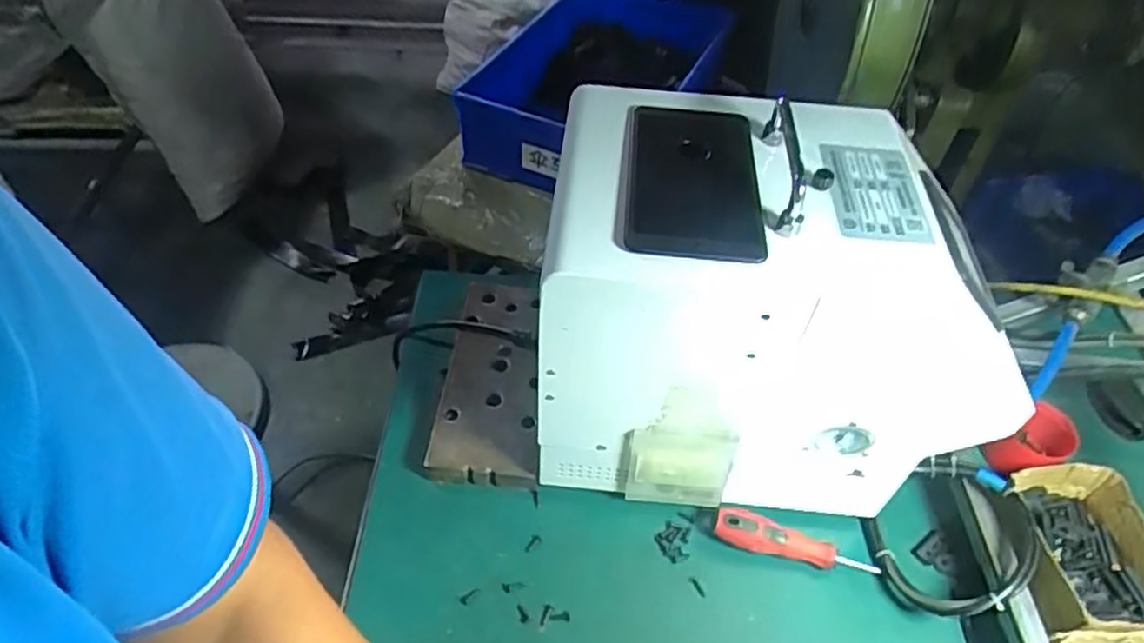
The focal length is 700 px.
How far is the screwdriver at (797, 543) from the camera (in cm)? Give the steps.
Opposite edges: (715, 515), (878, 575)
Real size across the line of sight: about 14.6 cm
Apparent size = sqrt((878 - 715)^2 + (575 - 515)^2) = 174 px
Distance from the camera = focal length * real size / apparent size = 700 * 14.6 / 174 = 58.7 cm
